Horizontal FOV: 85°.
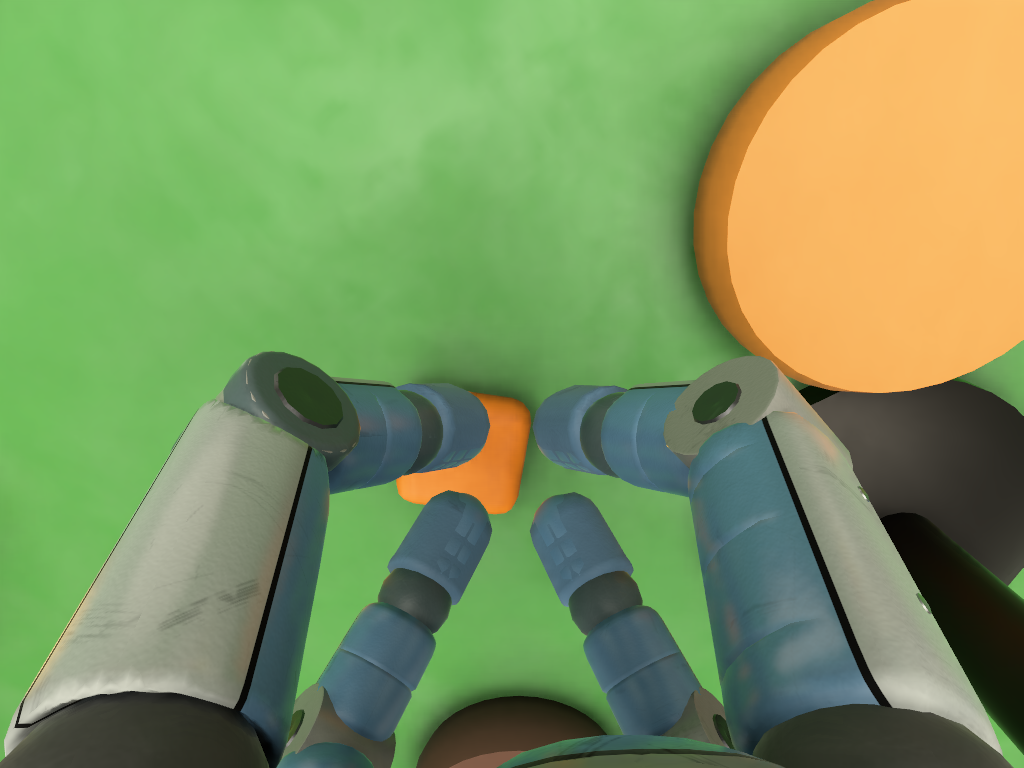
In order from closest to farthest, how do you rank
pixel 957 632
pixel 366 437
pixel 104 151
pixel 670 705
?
pixel 366 437 < pixel 670 705 < pixel 957 632 < pixel 104 151

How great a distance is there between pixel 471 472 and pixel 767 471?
136 mm

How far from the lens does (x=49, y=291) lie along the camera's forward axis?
0.193m

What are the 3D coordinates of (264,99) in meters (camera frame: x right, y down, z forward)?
(-0.076, -0.087, 0.171)

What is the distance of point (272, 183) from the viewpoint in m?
0.179

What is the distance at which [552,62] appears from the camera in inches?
6.52

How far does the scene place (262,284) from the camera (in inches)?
7.50

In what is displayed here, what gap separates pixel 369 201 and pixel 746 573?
161 millimetres

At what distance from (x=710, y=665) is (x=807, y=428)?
8.38 inches

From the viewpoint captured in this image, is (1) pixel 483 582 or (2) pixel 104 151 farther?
(1) pixel 483 582

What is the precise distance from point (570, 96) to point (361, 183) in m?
0.071

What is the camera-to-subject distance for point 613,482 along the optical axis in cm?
21.4

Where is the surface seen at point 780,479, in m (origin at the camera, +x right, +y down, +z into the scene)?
(0.033, 0.012, 0.068)

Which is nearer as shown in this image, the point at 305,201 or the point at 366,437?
the point at 366,437

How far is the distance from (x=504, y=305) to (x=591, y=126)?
6.2cm

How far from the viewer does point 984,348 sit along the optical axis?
6.39 inches

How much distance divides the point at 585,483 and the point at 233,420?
0.157 metres

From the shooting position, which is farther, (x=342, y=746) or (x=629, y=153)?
(x=629, y=153)

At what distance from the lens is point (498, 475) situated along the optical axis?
196mm

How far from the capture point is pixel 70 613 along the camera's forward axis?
0.242 m

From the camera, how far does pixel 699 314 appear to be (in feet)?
0.627

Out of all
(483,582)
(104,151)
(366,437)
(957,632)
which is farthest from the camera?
(483,582)

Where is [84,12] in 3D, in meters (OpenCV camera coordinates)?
(-0.126, -0.110, 0.163)
